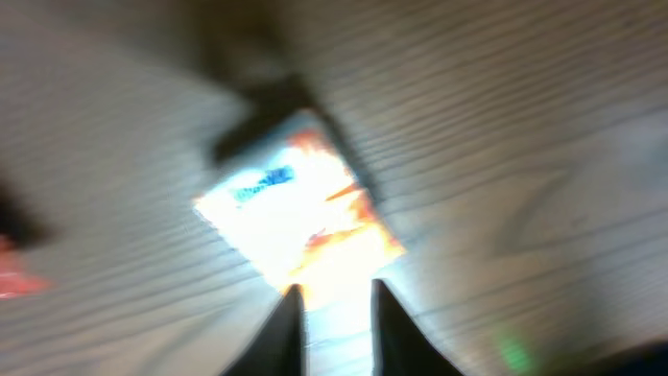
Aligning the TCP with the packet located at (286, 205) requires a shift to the left.
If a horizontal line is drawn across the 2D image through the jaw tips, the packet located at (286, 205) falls above it.
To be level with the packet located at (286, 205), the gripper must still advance 4.3 centimeters.
